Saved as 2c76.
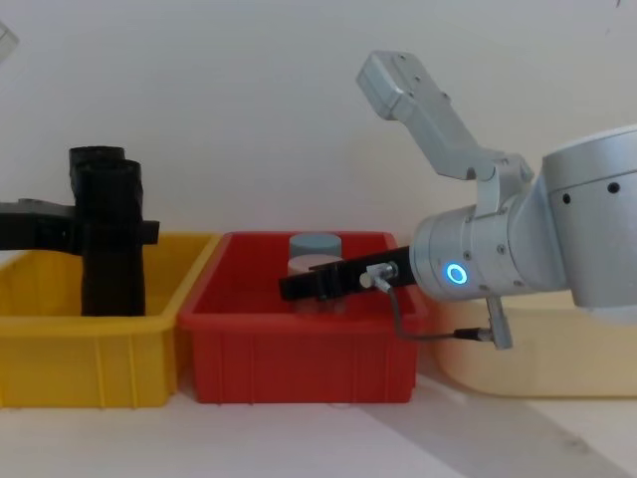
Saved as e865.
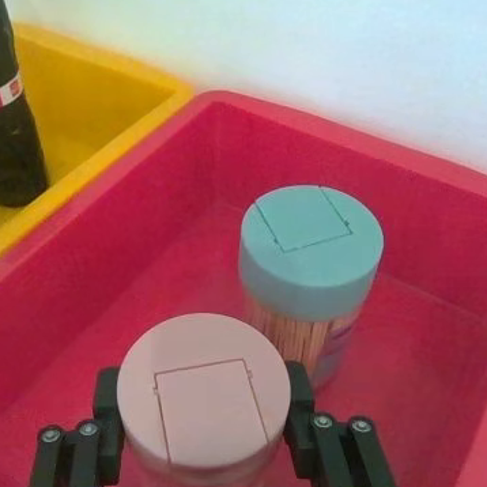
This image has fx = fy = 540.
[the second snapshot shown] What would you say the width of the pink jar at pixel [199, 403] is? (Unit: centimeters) approx. 4.6 cm
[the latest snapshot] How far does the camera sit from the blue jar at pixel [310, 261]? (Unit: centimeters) approx. 17.9 cm
